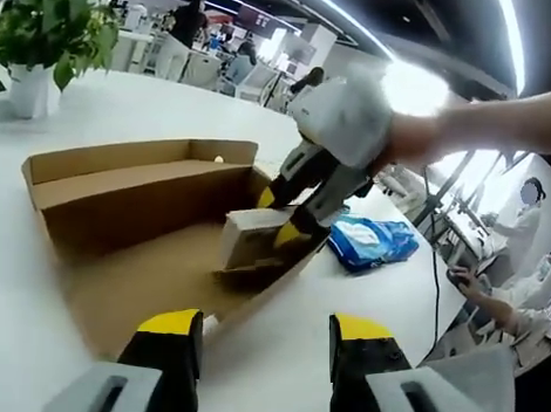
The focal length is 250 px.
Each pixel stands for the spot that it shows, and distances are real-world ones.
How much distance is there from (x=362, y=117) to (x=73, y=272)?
0.304 metres

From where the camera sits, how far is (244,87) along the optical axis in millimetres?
2451

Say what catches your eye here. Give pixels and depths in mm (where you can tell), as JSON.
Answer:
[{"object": "potted green plant", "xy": [46, 36]}, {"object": "blue packet", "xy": [372, 242], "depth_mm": 446}, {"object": "open cardboard shoe box", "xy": [131, 204], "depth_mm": 220}]

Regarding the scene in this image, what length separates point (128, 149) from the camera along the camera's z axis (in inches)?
12.73

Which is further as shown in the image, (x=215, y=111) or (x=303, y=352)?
(x=215, y=111)

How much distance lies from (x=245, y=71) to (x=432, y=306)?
2.629 m

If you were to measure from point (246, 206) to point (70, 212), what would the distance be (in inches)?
9.99

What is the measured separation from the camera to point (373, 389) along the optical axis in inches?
2.05

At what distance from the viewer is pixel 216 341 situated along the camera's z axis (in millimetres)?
219

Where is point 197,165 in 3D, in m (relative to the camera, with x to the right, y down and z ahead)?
(-0.109, -0.056, 0.330)

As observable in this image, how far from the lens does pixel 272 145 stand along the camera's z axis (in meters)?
0.742

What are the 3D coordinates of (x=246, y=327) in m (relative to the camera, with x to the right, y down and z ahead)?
(-0.031, 0.134, 0.249)

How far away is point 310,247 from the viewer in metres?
0.284

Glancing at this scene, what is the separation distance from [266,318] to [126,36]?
3.153 metres

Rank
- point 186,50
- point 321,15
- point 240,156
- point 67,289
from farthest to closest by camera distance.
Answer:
point 321,15, point 186,50, point 240,156, point 67,289

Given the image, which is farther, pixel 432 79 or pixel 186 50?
pixel 432 79

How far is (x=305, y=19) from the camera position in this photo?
184.34 inches

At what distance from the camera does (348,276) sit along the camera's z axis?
0.403 m
